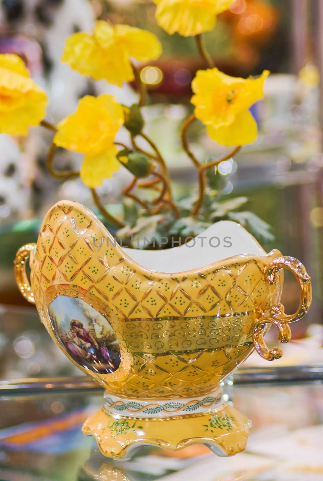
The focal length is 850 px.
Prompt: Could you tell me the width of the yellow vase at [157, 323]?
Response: Looks like 26.2 cm.

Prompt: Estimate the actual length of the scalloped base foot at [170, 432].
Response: Probably 16.6 cm.

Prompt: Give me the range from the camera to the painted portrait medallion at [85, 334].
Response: The camera is 81.6 cm from the painted portrait medallion at [85, 334].

